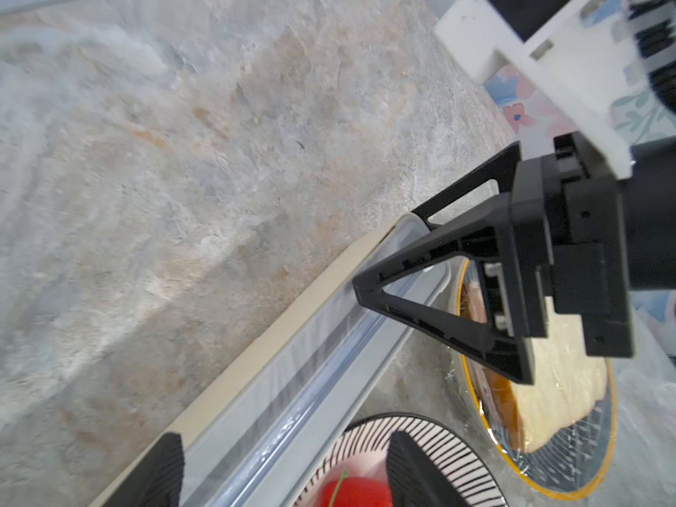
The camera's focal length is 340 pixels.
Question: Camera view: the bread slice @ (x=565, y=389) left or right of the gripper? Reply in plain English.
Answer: In this image, the bread slice @ (x=565, y=389) sits on the gripper's right.

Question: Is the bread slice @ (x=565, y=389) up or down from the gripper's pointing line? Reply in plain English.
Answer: To aim directly at the bread slice @ (x=565, y=389), the end effector must shift, in its own frame, down.

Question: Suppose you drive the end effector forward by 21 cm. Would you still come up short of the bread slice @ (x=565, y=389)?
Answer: No

